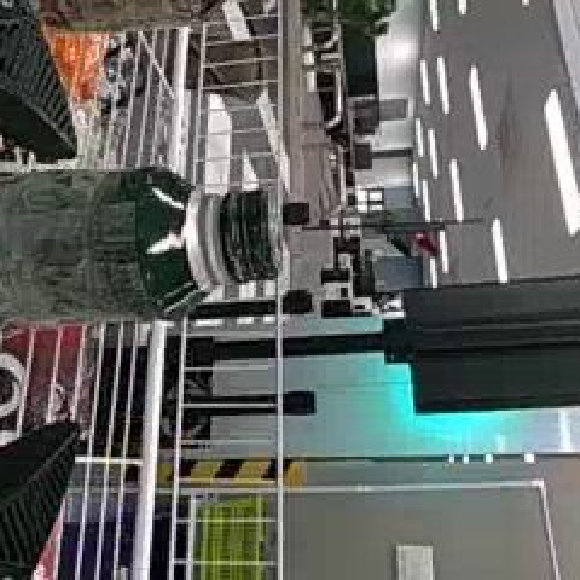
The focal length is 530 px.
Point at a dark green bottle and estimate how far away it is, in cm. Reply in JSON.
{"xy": [76, 247], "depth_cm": 19.6}
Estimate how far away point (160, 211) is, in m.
0.196
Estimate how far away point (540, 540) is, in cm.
170.5
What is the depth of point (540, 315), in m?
1.298
